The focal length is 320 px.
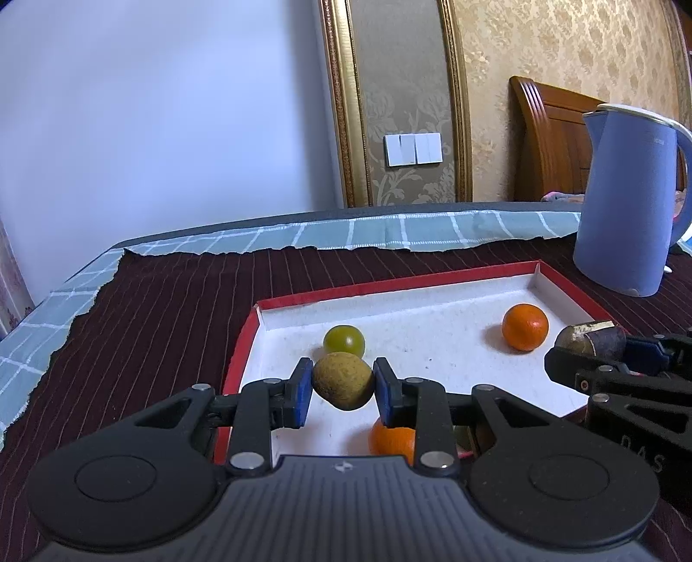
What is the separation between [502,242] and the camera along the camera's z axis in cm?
41.8

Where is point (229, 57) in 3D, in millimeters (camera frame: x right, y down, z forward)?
(-318, -641, 693)

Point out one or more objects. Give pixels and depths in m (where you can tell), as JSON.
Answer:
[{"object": "blue electric kettle", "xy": [627, 203]}, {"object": "red-rimmed white tray", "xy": [562, 288], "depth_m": 0.278}, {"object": "teal checked cloth", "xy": [303, 236], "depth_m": 0.537}, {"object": "green round fruit", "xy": [344, 340], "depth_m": 0.247}, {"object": "tan round fruit", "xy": [343, 386], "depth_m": 0.132}]

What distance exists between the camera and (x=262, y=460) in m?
0.061

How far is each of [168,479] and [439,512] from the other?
5.1cm

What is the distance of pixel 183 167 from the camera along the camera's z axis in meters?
0.809

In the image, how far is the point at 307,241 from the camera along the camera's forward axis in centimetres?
51.4

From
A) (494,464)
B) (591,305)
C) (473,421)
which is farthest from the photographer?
(591,305)

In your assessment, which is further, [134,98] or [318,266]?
[134,98]

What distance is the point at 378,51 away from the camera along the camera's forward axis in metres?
0.694

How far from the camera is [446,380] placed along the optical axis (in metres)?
0.232

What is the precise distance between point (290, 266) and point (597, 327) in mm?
374

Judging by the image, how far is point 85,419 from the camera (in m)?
0.211

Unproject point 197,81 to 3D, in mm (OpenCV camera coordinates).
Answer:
(-413, -580, 704)

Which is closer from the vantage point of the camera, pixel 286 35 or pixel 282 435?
pixel 282 435

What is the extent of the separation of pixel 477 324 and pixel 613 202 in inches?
9.37

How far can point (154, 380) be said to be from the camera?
261mm

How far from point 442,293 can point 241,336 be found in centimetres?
19.6
